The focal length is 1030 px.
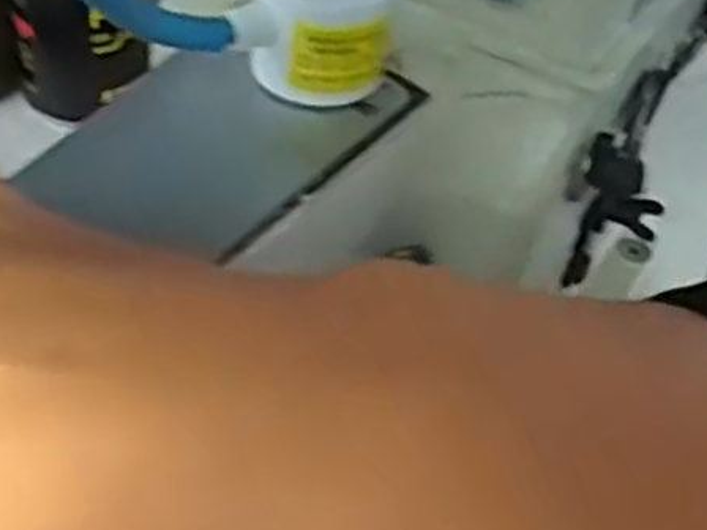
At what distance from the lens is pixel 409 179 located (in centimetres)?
28.5

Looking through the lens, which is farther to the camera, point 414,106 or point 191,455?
point 414,106

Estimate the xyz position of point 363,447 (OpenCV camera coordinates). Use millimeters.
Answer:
(1, 26, 144)

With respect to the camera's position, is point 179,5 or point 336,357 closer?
point 336,357

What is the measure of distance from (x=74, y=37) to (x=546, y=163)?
10.12 inches

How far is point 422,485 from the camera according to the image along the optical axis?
144 mm

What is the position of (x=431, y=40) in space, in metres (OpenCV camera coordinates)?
(0.022, -0.064, 0.296)

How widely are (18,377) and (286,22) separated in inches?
5.33

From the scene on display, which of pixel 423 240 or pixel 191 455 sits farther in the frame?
pixel 423 240

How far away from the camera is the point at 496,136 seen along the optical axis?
0.29 m

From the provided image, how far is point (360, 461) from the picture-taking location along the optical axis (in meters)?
0.14

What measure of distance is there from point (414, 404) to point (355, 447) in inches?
0.41

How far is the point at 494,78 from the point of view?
291 mm

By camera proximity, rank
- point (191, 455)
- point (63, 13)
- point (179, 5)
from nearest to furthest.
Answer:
point (191, 455) < point (179, 5) < point (63, 13)

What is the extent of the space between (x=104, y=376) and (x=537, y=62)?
0.18m

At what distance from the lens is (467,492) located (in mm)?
144

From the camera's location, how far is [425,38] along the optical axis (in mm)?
297

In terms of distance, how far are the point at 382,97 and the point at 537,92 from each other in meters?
0.04

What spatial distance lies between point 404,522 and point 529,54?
177 millimetres

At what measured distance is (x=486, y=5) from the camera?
28.9cm

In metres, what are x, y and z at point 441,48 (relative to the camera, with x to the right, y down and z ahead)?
(0.025, -0.062, 0.296)

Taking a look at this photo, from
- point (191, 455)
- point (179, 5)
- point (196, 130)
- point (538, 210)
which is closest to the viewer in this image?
point (191, 455)

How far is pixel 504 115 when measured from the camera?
0.944ft
